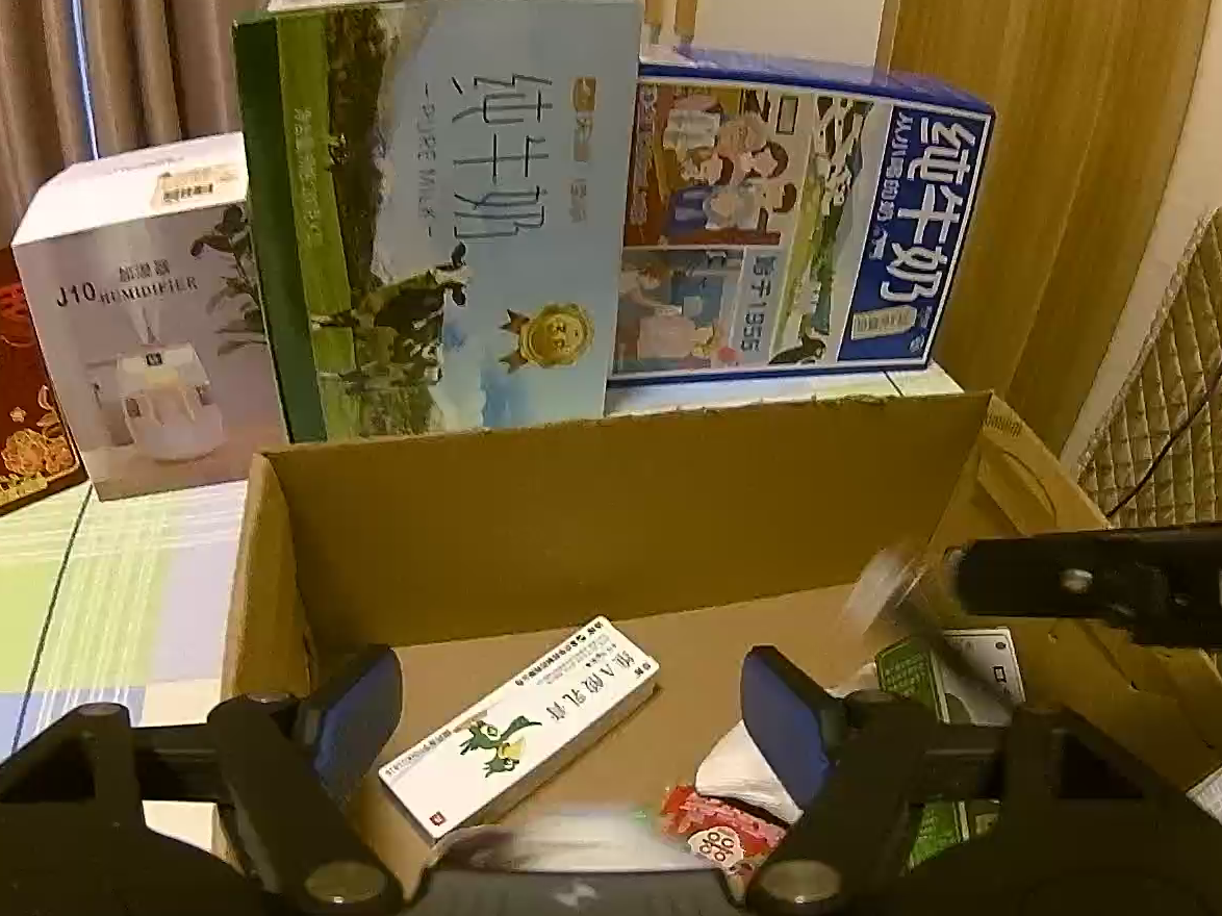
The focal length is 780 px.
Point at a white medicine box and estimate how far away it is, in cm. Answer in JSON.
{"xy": [520, 737], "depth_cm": 30.4}
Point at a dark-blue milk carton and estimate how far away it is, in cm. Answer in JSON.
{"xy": [803, 217], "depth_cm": 48.4}
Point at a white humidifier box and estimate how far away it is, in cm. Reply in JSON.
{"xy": [147, 321], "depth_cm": 36.3}
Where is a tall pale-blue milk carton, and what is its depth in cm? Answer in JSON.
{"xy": [449, 227], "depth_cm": 38.9}
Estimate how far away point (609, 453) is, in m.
0.307
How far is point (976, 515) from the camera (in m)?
0.355
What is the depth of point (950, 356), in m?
0.747
